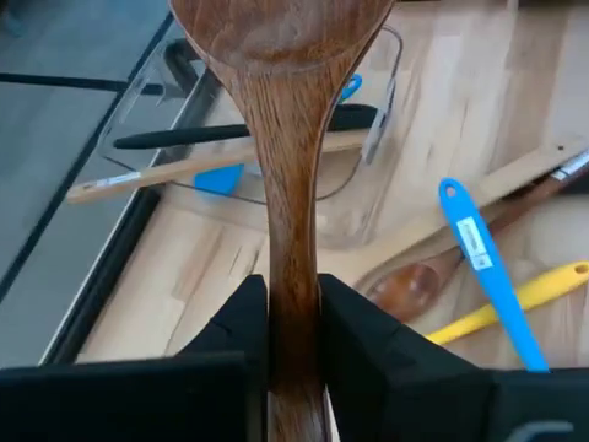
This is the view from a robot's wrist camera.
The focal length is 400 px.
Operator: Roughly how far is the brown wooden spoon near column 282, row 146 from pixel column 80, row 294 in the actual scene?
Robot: Somewhere around 39.4 cm.
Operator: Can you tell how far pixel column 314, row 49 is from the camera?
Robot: About 8.6 cm.
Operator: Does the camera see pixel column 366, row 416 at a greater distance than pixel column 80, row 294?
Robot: nope
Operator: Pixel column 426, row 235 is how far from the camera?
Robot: Estimated at 32.6 cm.
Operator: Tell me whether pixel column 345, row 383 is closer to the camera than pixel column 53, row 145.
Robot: yep
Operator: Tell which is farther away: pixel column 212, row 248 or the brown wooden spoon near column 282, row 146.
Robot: Pixel column 212, row 248, it's more distant.
